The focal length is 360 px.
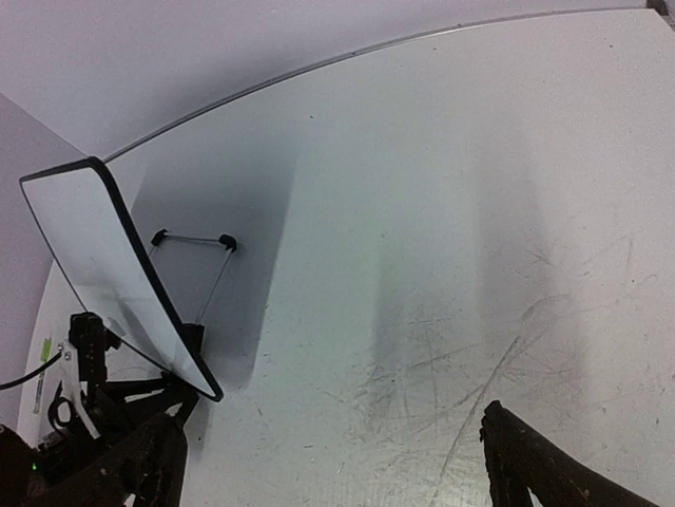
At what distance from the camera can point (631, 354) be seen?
17.9cm

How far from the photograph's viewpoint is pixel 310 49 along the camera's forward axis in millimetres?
470

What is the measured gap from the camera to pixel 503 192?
0.268 metres

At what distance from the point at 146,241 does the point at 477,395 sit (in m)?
0.450

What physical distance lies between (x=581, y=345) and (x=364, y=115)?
0.994 feet

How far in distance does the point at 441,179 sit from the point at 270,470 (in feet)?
0.929

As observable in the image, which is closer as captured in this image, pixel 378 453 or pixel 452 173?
pixel 378 453

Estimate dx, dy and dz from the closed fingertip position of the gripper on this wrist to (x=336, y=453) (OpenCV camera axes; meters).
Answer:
(0.003, 0.096, 0.150)

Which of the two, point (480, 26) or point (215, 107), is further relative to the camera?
point (215, 107)

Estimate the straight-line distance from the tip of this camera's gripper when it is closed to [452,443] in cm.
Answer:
16.2

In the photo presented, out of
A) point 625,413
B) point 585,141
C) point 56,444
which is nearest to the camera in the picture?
point 625,413

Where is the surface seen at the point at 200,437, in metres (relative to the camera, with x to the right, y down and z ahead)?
(-0.122, 0.172, 0.300)

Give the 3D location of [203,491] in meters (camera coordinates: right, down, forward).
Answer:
(-0.118, 0.219, 0.275)

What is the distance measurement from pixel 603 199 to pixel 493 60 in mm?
197

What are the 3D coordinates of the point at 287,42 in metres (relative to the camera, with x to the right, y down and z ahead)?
(-0.061, -0.307, 0.463)

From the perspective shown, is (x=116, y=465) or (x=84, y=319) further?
(x=84, y=319)

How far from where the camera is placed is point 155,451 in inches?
3.19

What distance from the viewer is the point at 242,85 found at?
54.2cm

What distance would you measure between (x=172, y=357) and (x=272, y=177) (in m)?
0.219

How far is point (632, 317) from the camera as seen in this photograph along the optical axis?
0.613 ft

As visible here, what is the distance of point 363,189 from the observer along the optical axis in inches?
13.06

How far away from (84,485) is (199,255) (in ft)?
1.184

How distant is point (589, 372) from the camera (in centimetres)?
18.9

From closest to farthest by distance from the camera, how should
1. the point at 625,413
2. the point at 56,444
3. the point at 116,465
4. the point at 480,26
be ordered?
1. the point at 116,465
2. the point at 625,413
3. the point at 56,444
4. the point at 480,26

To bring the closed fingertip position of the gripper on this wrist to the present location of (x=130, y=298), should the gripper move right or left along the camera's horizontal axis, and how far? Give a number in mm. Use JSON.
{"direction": "left", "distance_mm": 155}

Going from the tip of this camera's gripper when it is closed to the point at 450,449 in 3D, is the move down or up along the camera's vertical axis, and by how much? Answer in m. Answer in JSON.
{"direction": "down", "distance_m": 0.079}

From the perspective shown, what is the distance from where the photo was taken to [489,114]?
0.991ft
